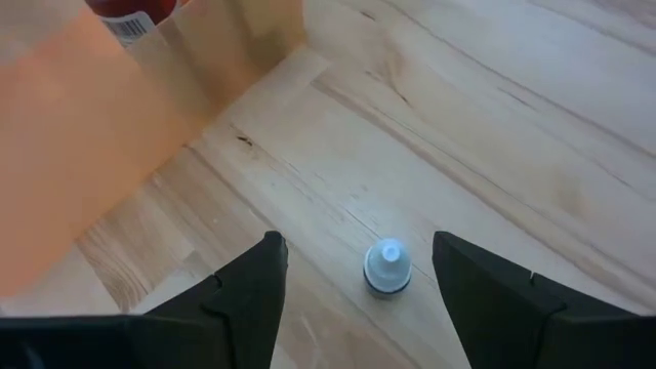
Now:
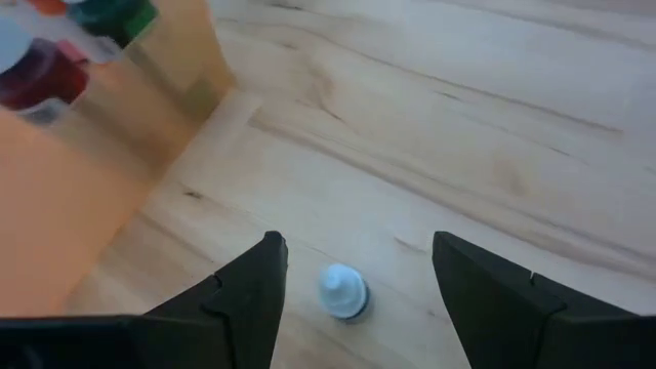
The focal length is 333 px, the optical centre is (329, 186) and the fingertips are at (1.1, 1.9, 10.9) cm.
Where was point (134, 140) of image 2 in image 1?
[202, 74]
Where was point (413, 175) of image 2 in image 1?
[469, 172]
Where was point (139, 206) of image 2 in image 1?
[191, 140]
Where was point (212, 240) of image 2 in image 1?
[258, 189]
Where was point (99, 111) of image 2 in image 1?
[179, 37]
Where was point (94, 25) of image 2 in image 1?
out of view
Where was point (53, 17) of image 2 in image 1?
out of view
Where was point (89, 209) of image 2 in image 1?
[147, 132]
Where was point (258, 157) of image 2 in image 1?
[317, 119]
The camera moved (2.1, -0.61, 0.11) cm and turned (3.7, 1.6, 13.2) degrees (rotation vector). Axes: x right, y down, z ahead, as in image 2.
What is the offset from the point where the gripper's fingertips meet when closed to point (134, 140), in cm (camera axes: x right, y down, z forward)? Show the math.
Same point in image 1: (202, 74)
Lens distortion: small
Corrected for the turn = (202, 74) rotated by (-3.7, -1.6, -13.2) degrees = (174, 129)
Shift in x = 174 − 134 = 40 px
Pixels from centre = 174 − 329 = -155 px
Depth = (focal length × move right − pixels from centre × move ahead) / shift = (333 × 2.1 − (-155) × 0.11) / 40 = (699.3 − (-17.05)) / 40 = 716.35 / 40 = 17.9 cm
Right of the camera = (x − centre x) × depth / focal length = (134 − 329) × 17.9 / 333 = -10.5 cm
Down from the camera = (y − centre y) × depth / focal length = (140 − 186) × 17.9 / 333 = -2.5 cm
From the fingertips = (right, down, depth) − fingertips = (-10.5, -2.5, 17.9) − (1.1, 1.9, 10.9) = (-11.6, -4.4, 7.0) cm
Between the fingers? no
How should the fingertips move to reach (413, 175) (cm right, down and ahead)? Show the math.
Same point in image 1: (469, 172)
Lens distortion: small
Corrected for the turn = (469, 172) rotated by (-3.7, -1.6, -13.2) degrees = (453, 163)
Shift in x = 453 − 413 = 40 px
Pixels from centre = 453 − 329 = 124 px
Depth = (focal length × move right − pixels from centre × move ahead) / shift = (333 × 2.1 − 124 × 0.11) / 40 = (699.3 − 13.64) / 40 = 685.66 / 40 = 17.1 cm
Right of the camera = (x − centre x) × depth / focal length = (413 − 329) × 17.1 / 333 = 4.3 cm
Down from the camera = (y − centre y) × depth / focal length = (175 − 186) × 17.1 / 333 = -0.6 cm
From the fingertips = (right, down, depth) − fingertips = (4.3, -0.6, 17.1) − (1.1, 1.9, 10.9) = (3.2, -2.5, 6.2) cm
Between the fingers? no
